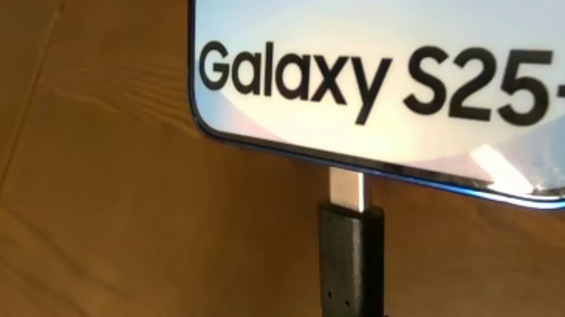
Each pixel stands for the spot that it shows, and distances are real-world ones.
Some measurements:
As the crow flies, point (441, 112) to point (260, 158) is 0.392 meters.
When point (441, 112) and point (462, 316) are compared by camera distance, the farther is point (462, 316).
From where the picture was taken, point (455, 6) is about 0.068 meters away.
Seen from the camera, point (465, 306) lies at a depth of 0.302 meters.
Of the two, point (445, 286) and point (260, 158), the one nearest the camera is point (445, 286).
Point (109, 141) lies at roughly 0.647 meters from the camera.
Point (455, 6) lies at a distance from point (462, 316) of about 0.278 meters.
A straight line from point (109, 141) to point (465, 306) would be 0.488 meters long.
